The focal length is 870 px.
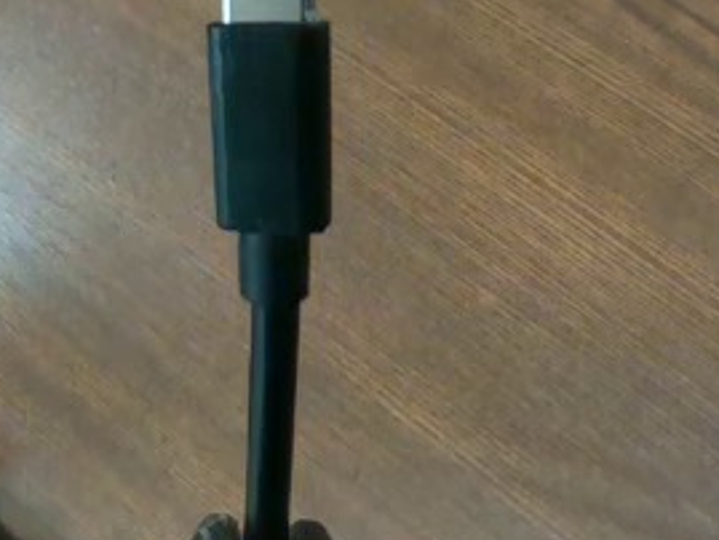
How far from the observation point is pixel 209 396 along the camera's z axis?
353mm

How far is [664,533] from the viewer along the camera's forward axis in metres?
0.326

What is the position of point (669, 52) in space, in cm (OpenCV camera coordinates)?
(11.4, -8.1, 33.2)

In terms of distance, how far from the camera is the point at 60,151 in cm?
36.7

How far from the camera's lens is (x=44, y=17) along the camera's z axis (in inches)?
14.63

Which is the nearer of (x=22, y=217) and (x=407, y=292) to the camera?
(x=407, y=292)

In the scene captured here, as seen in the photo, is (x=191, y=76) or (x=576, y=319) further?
(x=191, y=76)

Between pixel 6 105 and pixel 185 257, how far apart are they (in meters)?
0.110

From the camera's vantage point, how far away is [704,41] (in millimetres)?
331

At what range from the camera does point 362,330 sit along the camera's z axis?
0.345 meters

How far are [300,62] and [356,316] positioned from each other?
0.884 ft

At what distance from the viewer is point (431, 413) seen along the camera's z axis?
1.113ft

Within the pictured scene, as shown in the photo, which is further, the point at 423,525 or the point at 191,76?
the point at 191,76

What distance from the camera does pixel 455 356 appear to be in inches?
13.35

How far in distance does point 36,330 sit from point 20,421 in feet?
0.131

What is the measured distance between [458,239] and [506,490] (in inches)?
3.79

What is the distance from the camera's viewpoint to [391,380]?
0.342m

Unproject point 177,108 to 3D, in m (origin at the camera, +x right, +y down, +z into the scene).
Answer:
(-0.077, -0.068, 0.360)

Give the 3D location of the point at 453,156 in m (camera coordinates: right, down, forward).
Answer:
(0.036, -0.044, 0.343)

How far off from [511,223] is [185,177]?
0.134 meters

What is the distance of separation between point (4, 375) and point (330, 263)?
0.152 metres
